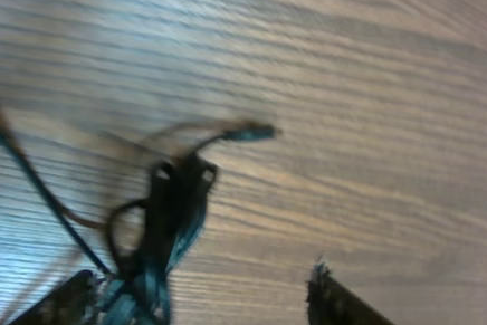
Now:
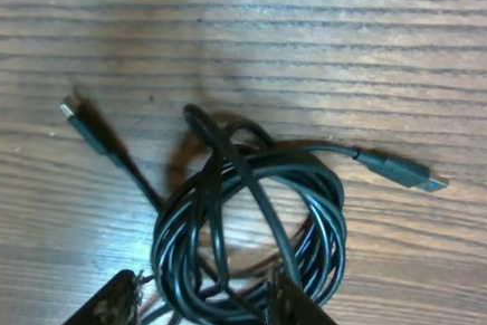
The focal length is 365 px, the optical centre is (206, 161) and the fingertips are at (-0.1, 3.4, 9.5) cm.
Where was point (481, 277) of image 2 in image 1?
[306, 255]
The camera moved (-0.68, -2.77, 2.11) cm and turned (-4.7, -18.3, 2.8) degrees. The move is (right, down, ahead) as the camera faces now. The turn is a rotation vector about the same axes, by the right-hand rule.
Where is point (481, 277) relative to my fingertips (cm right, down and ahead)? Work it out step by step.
In image 1: (306, 255)
Lens distortion: small
Corrected for the turn = (306, 255) rotated by (4.7, 18.3, -2.8) degrees = (450, 227)
Disparity in y = 227 - 277 = -50 px
Pixels from centre = 227 - 161 = 66 px
Depth = (focal length × move down - pixels from centre × move ahead) / disparity = (365 × (-2.77) - 66 × 2.11) / (-50) = (-1011.05 - 139.26) / (-50) = -1150.31 / (-50) = 23.0 cm
Right of the camera ≈ 17.6 cm
Down from the camera ≈ 7.4 cm
From the fingertips = (right, down, depth) - fingertips = (17.6, 7.4, 23.0) - (-0.1, 3.4, 9.5) = (17.7, 4.0, 13.5) cm
Would the fingertips close on that exact spot? no
